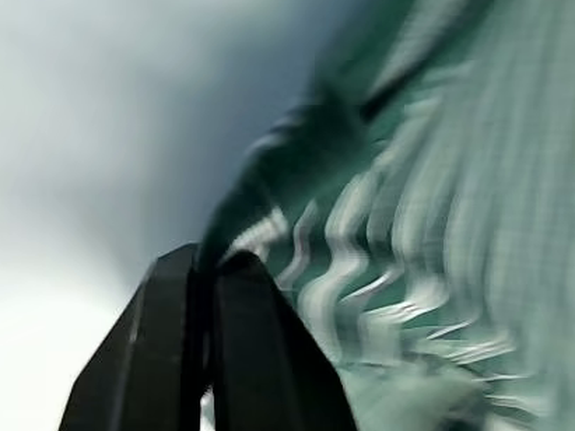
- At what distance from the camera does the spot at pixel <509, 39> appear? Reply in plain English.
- 14.8 centimetres, roughly.
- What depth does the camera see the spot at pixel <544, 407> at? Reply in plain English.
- It's about 22.6 centimetres away.
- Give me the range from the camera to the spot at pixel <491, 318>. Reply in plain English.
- 19.7 centimetres from the camera.
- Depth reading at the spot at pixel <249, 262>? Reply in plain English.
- 7.9 centimetres.
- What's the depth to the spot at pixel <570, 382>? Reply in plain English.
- About 22.0 centimetres.
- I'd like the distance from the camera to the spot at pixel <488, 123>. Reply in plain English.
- 15.7 centimetres from the camera.
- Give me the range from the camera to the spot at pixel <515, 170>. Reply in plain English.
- About 16.9 centimetres from the camera.
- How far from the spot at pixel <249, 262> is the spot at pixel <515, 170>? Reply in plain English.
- Best guess: 12.9 centimetres.
